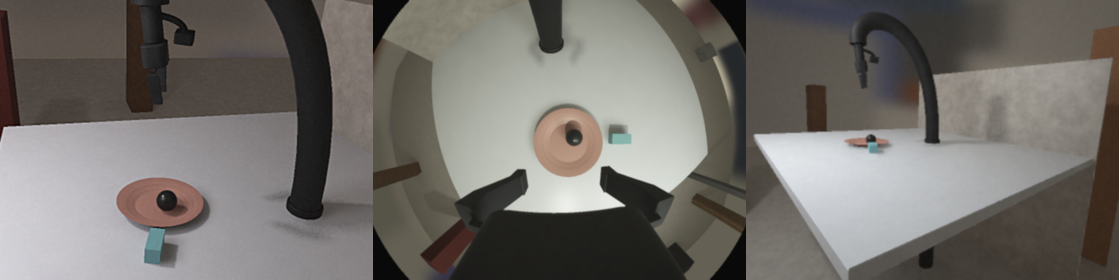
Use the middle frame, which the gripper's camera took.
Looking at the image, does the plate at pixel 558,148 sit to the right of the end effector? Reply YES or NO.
NO
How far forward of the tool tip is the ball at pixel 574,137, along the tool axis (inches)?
That'd be 8.7 in.
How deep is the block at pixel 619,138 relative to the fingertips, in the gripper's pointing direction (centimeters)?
Still 23.9 cm.
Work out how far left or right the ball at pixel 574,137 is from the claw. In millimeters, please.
For the ball at pixel 574,137: 32 mm right.
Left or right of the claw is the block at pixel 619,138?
The block at pixel 619,138? right.
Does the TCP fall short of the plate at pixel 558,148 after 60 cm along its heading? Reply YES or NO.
NO
